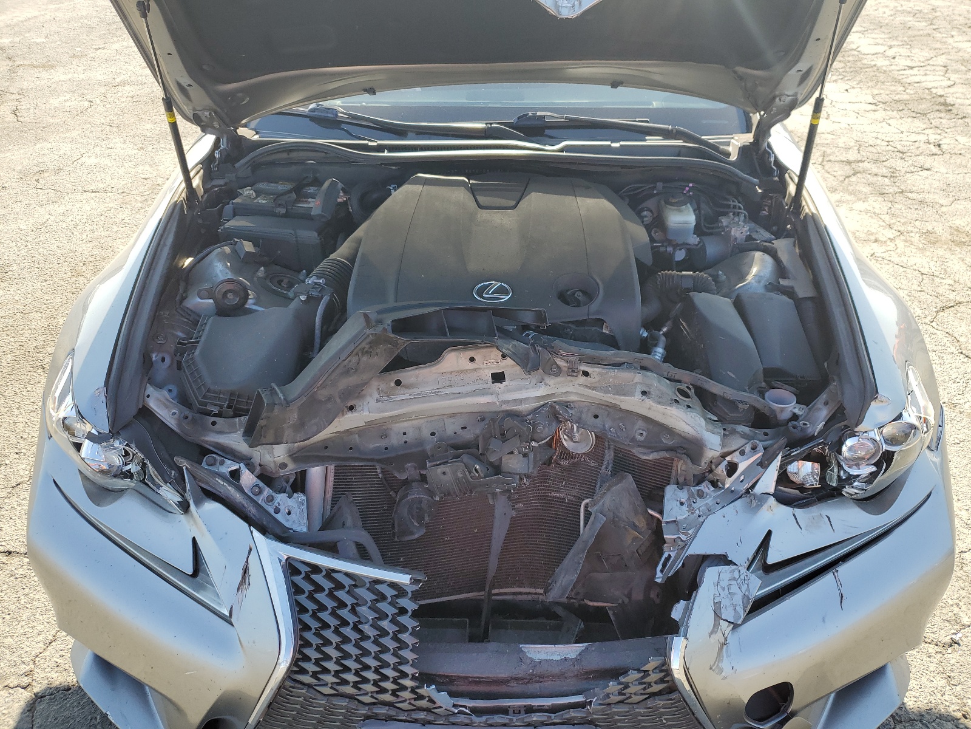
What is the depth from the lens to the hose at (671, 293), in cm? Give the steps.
Edge pixels: (641, 314), (714, 283)
Real size parallel to the image plane ≈ 17.5 cm
Apparent size = √((714 - 641)² + (314 - 283)²) = 79 px
Focal length ≈ 730 px
Distance = focal length · real size / apparent size = 730 · 17.5 / 79 = 161.7 cm
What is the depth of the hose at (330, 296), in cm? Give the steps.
Edge pixels: (366, 223), (313, 357)
Real size parallel to the image plane ≈ 32.3 cm
Apparent size = √((366 - 313)² + (357 - 223)²) = 144 px
Distance = focal length · real size / apparent size = 730 · 32.3 / 144 = 163.7 cm
